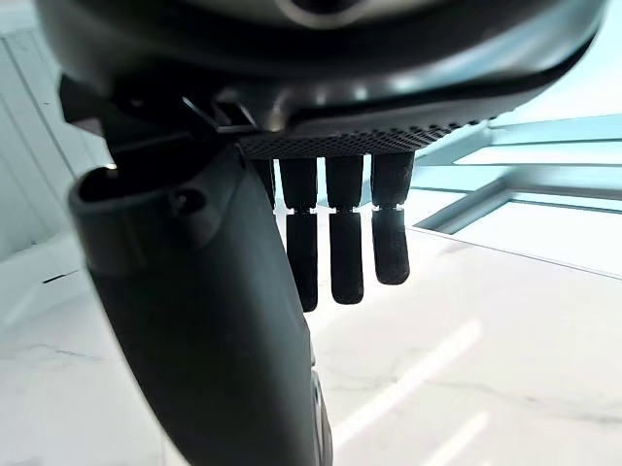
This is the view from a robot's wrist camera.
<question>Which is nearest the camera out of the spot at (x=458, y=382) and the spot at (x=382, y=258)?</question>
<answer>The spot at (x=382, y=258).</answer>
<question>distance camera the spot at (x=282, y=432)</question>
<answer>2.6 inches.</answer>
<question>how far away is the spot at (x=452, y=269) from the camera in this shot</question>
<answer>29.9 inches.</answer>
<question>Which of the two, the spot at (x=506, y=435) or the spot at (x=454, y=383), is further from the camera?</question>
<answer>The spot at (x=454, y=383).</answer>
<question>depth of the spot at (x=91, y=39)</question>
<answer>1.6 inches.</answer>
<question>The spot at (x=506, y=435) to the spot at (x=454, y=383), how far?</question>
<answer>3.8 inches.</answer>
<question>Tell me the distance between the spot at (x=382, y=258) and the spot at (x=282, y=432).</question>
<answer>3.9 inches.</answer>
